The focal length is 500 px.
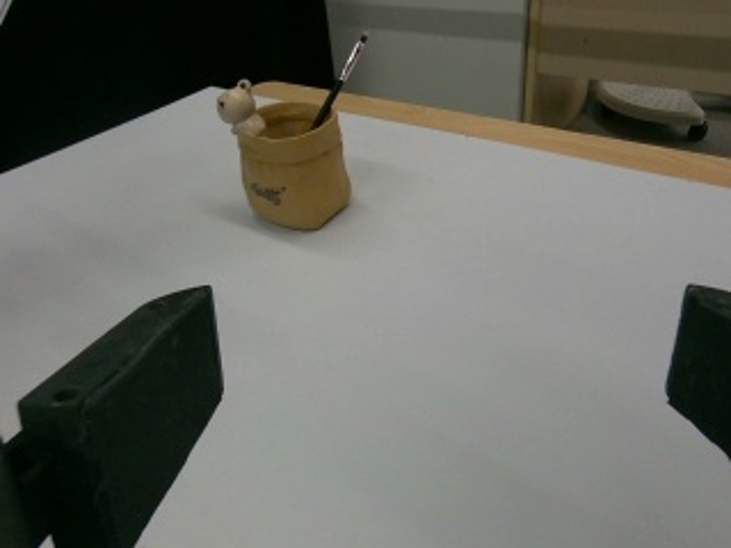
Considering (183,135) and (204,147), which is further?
(183,135)

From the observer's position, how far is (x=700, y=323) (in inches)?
3.12

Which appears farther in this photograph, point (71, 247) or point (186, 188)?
point (186, 188)

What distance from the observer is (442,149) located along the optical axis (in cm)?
47.1

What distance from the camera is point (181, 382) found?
0.254ft

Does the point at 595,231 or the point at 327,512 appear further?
the point at 595,231

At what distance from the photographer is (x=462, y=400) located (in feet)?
0.812

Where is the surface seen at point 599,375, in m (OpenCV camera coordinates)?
(0.120, 0.052, 0.247)

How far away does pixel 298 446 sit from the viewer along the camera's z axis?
0.241 m

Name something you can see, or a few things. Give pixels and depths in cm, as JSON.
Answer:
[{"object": "cup", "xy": [293, 165], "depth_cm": 35.5}]

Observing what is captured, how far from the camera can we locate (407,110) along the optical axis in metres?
0.605

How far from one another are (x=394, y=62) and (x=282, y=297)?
4.884 feet

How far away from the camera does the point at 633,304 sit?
28.1cm

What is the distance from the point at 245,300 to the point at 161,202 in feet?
0.597

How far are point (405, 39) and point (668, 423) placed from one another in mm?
1570

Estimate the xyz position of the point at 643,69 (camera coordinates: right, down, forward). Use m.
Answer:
(0.740, -0.546, 1.267)

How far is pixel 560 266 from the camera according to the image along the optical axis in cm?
31.8

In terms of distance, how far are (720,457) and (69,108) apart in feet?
3.928
